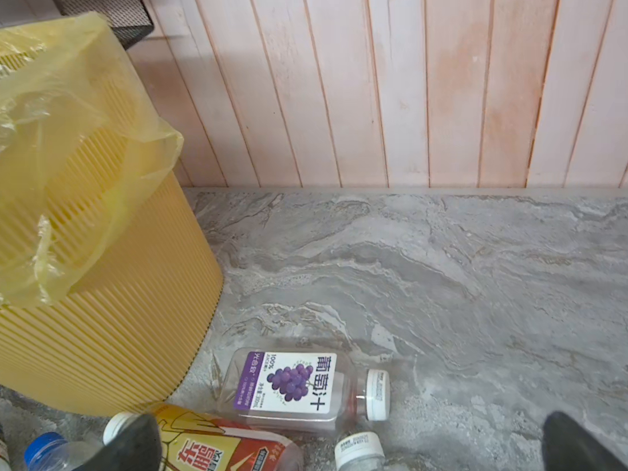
In image space from the wrist cam, does the gripper go up or down toward the thin translucent yellow bag at <4, 149>?
[a] up
[b] down
Answer: [a]
To get my fingers lined up with the thin translucent yellow bag at <4, 149>, which way and how far do I move sideways?
[a] left 7.7 inches
[b] right 7.7 inches
Answer: [a]
